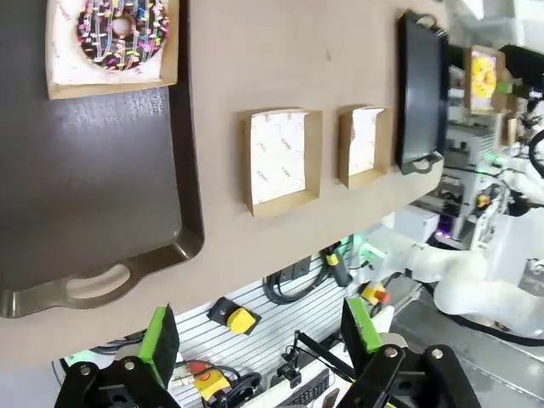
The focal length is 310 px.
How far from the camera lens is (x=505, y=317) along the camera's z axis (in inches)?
23.87

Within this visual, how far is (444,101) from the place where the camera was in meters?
0.734

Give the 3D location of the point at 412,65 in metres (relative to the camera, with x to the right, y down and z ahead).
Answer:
(0.337, -0.333, 0.603)

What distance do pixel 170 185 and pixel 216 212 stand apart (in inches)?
3.23

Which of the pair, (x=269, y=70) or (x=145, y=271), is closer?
(x=145, y=271)

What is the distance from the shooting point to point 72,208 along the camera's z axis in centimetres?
29.2

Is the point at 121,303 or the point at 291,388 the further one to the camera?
the point at 291,388

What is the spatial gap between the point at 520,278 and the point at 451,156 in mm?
1219

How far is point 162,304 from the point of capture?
0.405 m

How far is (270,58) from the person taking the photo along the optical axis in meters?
0.398

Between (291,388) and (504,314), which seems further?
(291,388)

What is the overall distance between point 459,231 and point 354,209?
7.098 ft

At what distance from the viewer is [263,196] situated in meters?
0.464

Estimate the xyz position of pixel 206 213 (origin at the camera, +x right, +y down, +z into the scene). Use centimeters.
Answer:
(-8.1, 0.5, 41.0)

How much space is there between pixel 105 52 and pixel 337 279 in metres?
0.833

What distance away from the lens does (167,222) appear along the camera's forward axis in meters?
0.374

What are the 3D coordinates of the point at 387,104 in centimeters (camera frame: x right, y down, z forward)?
(26.1, -22.9, 60.6)

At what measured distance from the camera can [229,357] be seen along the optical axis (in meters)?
0.735

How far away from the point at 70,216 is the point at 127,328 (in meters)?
0.180

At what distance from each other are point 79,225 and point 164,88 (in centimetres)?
18.1

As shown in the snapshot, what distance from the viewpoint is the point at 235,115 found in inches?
15.48

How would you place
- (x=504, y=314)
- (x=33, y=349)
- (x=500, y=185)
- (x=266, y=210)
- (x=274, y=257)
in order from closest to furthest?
(x=33, y=349) < (x=266, y=210) < (x=274, y=257) < (x=504, y=314) < (x=500, y=185)

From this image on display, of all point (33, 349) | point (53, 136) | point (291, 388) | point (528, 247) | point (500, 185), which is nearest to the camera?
point (53, 136)
